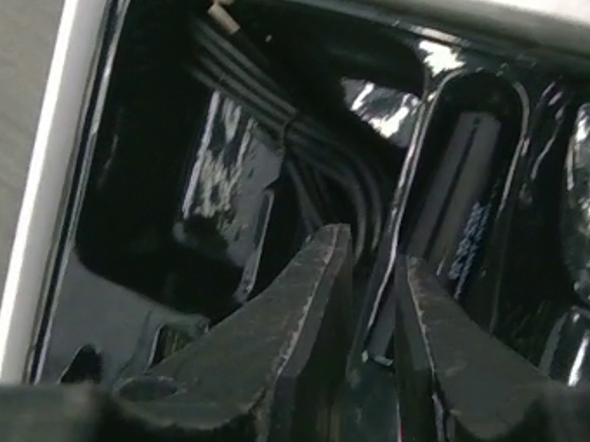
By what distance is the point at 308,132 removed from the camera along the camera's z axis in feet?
0.745

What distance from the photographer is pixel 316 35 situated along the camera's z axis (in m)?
0.217

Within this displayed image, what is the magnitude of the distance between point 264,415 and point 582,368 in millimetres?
135

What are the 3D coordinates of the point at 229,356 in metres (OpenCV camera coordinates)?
(-0.008, 0.017, 0.094)

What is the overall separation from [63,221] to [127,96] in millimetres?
44

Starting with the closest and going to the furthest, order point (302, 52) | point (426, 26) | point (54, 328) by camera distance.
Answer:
point (426, 26) < point (302, 52) < point (54, 328)

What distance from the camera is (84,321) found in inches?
9.61

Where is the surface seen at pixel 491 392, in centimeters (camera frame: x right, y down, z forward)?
(2.1, 1.8, 7.9)

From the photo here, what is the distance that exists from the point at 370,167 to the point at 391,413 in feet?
0.218

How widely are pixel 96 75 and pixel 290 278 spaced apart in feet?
0.435

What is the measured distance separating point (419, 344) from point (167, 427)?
2.34 inches

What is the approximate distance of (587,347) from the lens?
18.5cm

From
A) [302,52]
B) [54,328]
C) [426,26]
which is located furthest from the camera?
[54,328]

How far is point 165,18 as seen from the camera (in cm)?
23.7

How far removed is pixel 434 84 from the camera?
0.185 m

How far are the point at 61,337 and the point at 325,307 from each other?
0.152 m

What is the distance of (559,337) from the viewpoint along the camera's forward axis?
0.619 feet

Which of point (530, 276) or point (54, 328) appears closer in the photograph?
point (530, 276)

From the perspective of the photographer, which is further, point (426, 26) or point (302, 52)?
point (302, 52)

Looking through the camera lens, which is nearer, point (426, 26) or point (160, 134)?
point (426, 26)

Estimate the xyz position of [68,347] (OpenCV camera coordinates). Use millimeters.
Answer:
(-71, 40, 247)

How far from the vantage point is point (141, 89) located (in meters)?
0.243

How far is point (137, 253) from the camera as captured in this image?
255 millimetres
